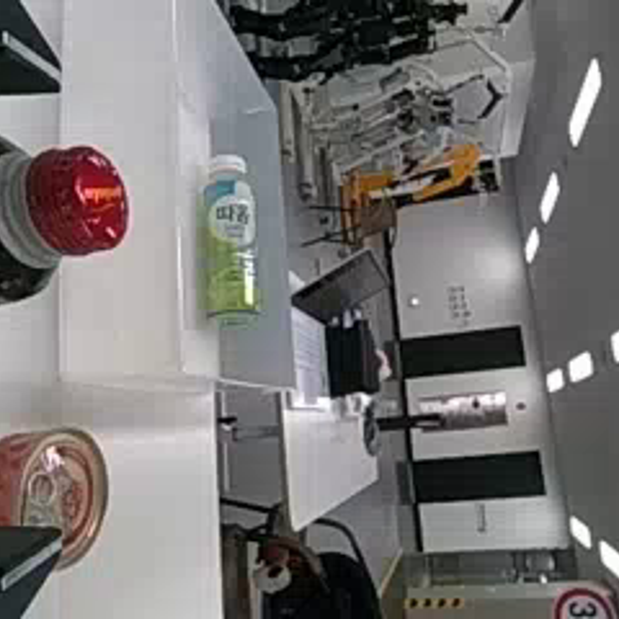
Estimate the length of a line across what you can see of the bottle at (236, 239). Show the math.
True span: about 5.4 cm
Edge pixels: (204, 241), (255, 238)
Span in pixels = sqrt((255 - 204)^2 + (241 - 238)^2) = 51 px
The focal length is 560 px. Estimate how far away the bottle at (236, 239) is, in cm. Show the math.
Distance = focal length * true span / span in pixels = 560 * 5.4 / 51 = 59.3 cm
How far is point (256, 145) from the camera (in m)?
0.655
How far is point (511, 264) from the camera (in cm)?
685.4
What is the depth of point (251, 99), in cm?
64.5
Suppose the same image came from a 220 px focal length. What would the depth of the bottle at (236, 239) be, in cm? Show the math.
Distance = focal length * true span / span in pixels = 220 * 5.4 / 51 = 23.3 cm
